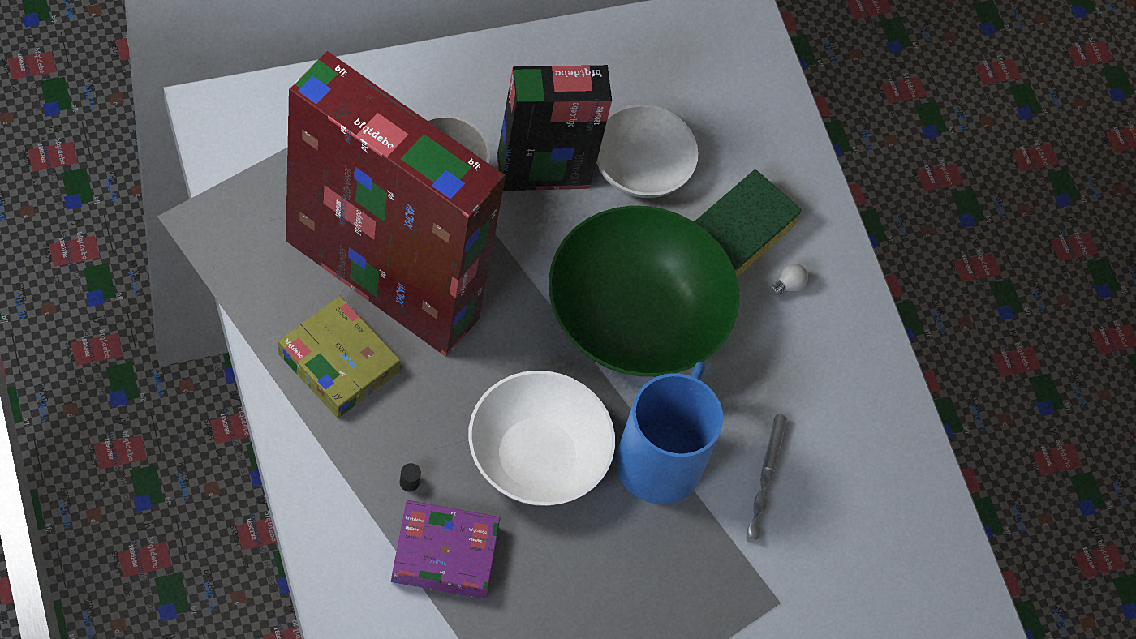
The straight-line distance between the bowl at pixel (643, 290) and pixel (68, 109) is 132cm.
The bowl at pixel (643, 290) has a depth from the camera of 219cm.
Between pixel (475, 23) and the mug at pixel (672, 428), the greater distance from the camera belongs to pixel (475, 23).
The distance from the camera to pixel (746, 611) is 205cm.
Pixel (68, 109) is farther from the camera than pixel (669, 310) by 105cm.
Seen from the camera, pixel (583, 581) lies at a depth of 205cm.
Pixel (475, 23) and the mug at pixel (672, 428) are 63cm apart.
